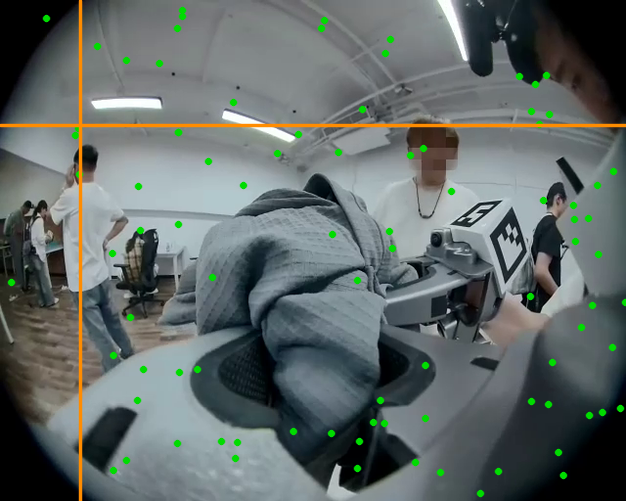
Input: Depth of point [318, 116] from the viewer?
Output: 6.9 feet
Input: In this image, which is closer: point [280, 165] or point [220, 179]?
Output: Point [220, 179]
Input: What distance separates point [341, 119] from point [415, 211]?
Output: 7.1 feet
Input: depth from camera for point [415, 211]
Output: 1.8 feet
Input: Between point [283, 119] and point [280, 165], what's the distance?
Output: 4.7 feet
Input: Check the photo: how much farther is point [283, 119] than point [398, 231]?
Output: 5.1 feet
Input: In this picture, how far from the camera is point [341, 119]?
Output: 5.8 feet
